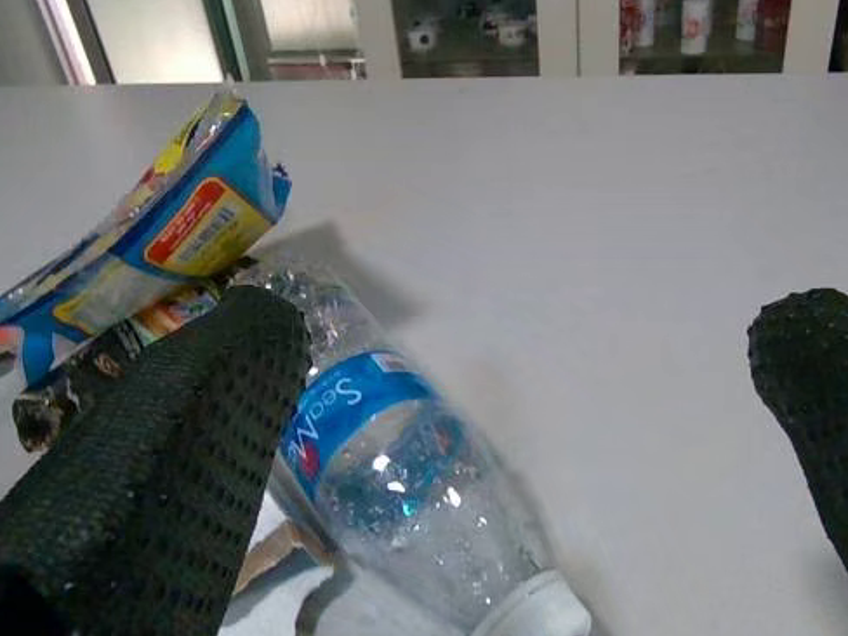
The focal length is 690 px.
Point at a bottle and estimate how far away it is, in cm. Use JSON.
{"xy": [404, 485], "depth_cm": 18.1}
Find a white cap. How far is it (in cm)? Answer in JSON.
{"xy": [534, 629], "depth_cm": 16.0}
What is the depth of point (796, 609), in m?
0.17
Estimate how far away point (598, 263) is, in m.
0.32
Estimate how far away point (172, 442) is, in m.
0.07
